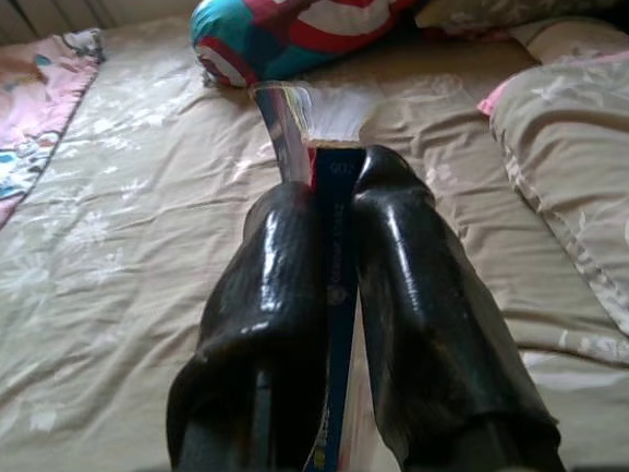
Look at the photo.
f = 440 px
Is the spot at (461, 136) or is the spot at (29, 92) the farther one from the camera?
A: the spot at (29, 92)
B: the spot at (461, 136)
A: the spot at (29, 92)
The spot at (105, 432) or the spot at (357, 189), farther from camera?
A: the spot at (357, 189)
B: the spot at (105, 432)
B: the spot at (105, 432)
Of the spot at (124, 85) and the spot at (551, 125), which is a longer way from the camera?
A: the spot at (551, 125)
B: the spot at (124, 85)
B: the spot at (124, 85)
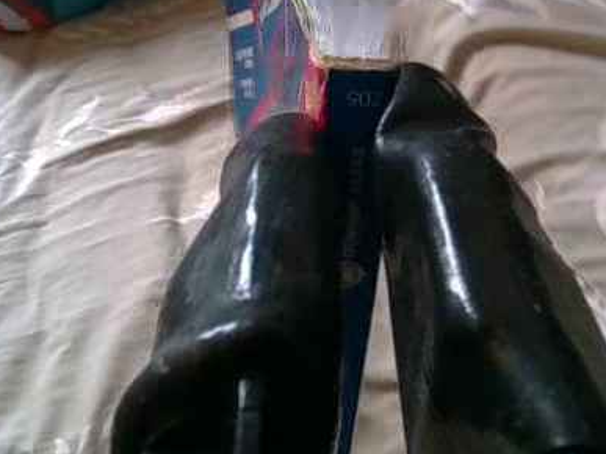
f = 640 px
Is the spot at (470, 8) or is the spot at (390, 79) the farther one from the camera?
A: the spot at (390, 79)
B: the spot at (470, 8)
B: the spot at (470, 8)
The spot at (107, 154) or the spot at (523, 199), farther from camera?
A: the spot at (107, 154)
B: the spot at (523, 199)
A: the spot at (107, 154)
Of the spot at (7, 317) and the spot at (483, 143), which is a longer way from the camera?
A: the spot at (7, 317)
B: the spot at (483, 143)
A: the spot at (7, 317)
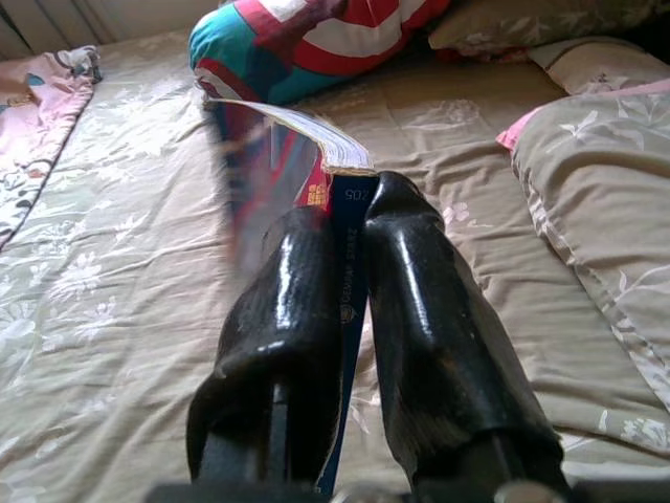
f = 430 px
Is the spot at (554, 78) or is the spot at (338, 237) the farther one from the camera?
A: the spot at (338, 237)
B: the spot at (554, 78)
B: the spot at (554, 78)
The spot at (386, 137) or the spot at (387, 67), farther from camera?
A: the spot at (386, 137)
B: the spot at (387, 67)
B: the spot at (387, 67)
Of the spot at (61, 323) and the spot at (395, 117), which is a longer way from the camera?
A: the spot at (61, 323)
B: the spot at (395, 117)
B: the spot at (395, 117)
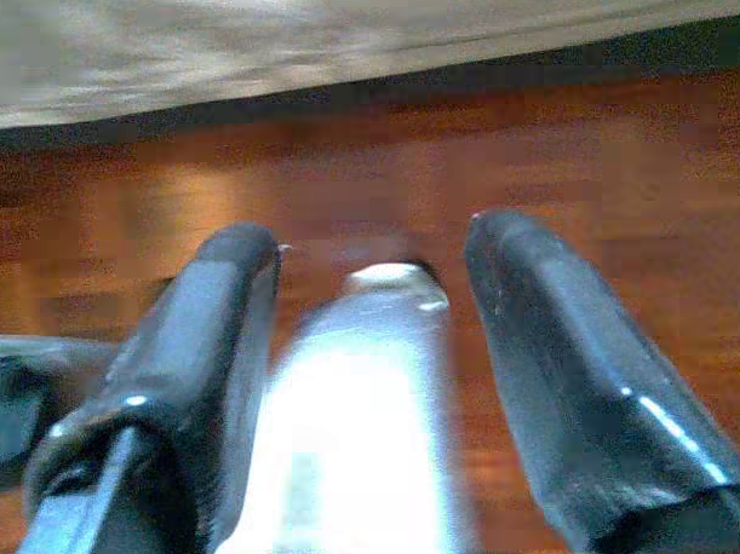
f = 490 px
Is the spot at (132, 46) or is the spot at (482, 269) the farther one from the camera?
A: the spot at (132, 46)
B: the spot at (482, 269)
A: the spot at (132, 46)
